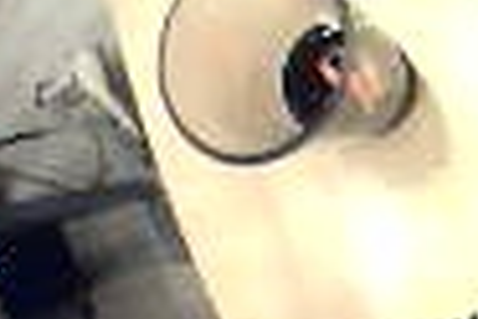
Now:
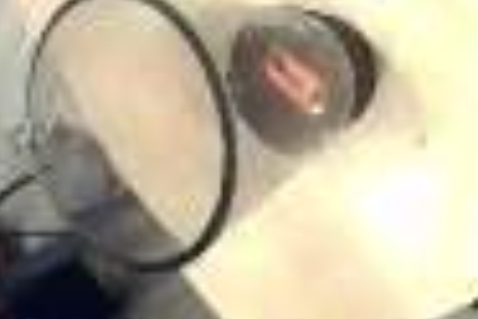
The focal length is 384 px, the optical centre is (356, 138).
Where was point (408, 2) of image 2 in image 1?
[453, 46]
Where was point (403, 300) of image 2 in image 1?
[388, 310]
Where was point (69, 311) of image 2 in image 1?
[37, 270]
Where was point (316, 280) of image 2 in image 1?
[312, 274]
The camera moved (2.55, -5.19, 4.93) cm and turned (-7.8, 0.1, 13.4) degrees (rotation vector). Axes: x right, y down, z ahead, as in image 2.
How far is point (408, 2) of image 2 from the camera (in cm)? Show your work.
Match in image 1: (453, 46)
Lens distortion: too large to triangulate
Depth by eye ≈ 33.9 cm
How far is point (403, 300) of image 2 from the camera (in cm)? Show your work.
Match in image 1: (388, 310)
Lens distortion: too large to triangulate
Depth by eye ≈ 41.8 cm
